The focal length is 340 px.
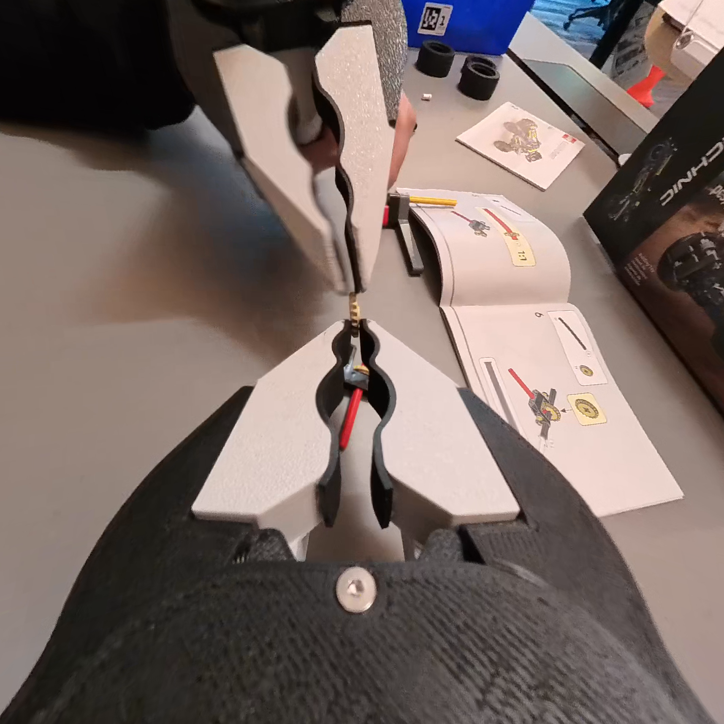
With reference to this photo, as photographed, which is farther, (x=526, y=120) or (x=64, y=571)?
(x=526, y=120)

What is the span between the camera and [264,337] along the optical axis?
7.49 inches

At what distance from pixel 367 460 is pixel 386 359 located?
79 millimetres

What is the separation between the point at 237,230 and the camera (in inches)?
8.90

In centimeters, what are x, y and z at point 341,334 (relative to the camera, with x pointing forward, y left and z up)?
(11.9, 0.7, 1.0)

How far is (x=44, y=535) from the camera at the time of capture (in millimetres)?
130

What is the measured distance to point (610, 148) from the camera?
0.409 metres

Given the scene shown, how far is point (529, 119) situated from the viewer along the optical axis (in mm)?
389

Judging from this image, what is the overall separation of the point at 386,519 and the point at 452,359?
0.102 metres

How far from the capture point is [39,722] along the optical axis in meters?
0.041

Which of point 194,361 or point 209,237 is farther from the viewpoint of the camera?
point 209,237

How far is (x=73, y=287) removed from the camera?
0.182 metres

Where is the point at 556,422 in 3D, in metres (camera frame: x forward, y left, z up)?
(0.199, -0.113, -0.035)

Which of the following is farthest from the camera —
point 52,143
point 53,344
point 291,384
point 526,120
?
point 526,120

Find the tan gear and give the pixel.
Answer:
[354, 315]

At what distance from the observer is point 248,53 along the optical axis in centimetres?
12.9

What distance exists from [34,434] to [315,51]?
0.208 m

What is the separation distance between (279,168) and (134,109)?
19.5cm
